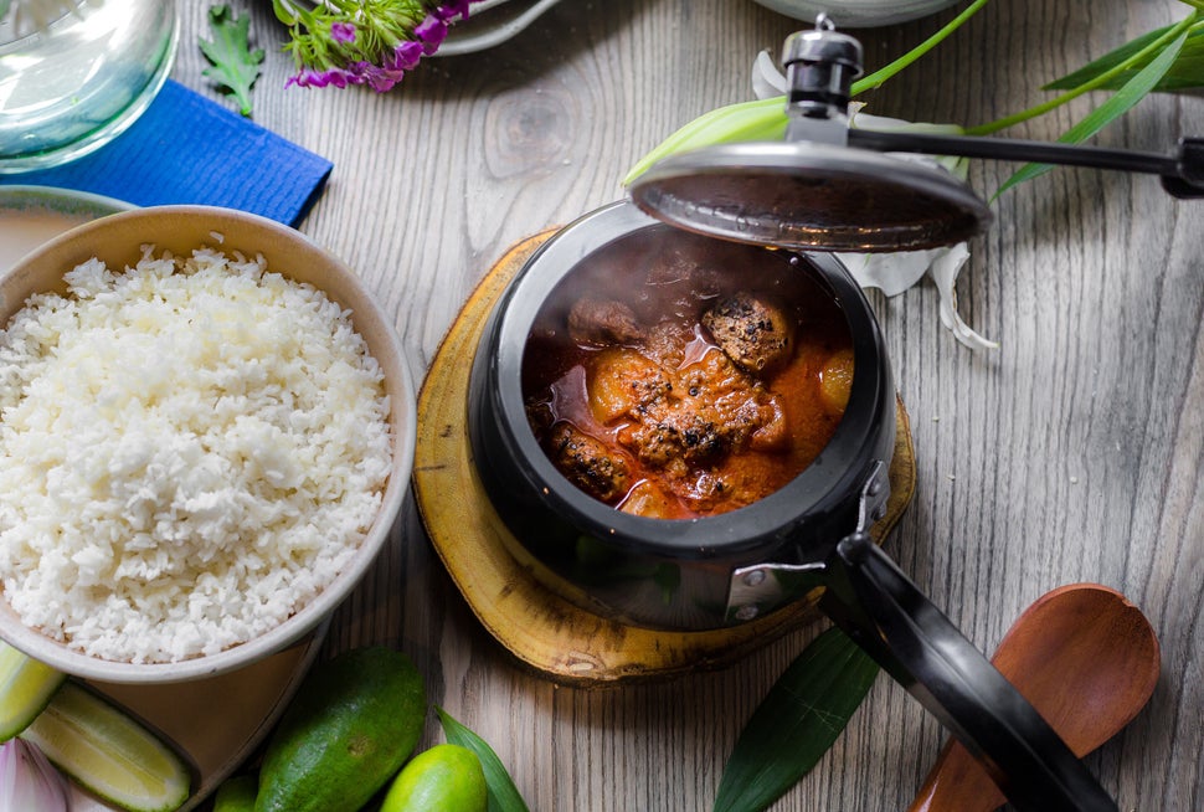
Physically, the white lily flower at [896, 262] is about 7.8 inches in length.
Relative to the camera, the pot lid at [853, 169] sits at a depth of 25.4 inches.
In reality, the meat piece at [751, 332] is 1.8 inches wide.
